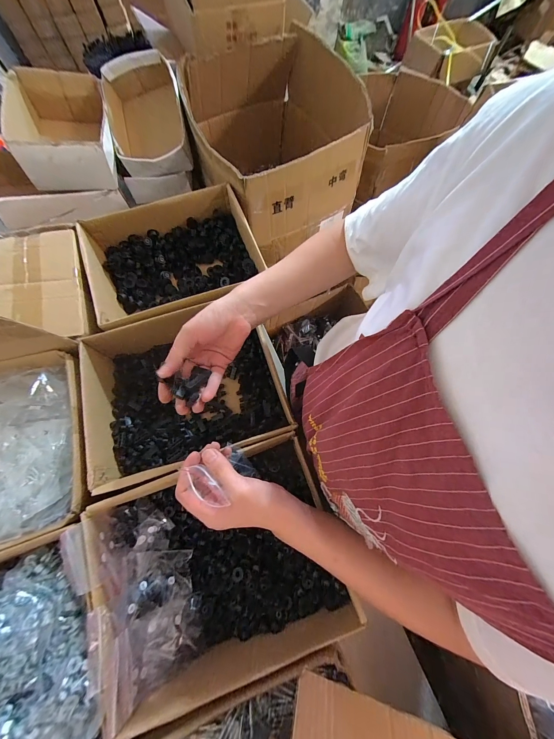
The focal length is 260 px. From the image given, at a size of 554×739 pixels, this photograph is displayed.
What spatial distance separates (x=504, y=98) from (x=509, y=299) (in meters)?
0.140

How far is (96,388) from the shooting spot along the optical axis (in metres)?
0.440

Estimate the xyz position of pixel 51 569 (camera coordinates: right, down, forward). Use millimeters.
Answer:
(-317, 282, 365)

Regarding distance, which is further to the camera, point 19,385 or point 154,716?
point 19,385

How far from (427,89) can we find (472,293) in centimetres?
129.3

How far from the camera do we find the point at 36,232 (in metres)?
0.487

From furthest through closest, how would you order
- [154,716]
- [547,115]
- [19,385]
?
[19,385], [154,716], [547,115]

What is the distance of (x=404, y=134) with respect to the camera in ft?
3.483

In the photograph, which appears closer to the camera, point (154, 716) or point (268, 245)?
point (154, 716)

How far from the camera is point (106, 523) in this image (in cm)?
38.7

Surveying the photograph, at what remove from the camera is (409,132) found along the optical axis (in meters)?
1.061

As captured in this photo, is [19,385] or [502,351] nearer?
[502,351]

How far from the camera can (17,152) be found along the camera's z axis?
498mm

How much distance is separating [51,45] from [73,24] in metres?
0.175

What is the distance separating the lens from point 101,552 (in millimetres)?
349

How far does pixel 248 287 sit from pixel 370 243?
159 millimetres

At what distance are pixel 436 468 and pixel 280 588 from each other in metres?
0.337

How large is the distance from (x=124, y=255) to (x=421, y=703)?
926mm

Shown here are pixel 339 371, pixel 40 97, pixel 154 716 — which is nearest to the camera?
pixel 339 371

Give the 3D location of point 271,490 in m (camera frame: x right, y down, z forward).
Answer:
(-0.007, 0.138, 0.296)

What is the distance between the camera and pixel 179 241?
590 mm

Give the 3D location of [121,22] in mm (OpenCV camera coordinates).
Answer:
(-803, -1788, 1333)

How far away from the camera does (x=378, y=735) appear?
0.252 meters
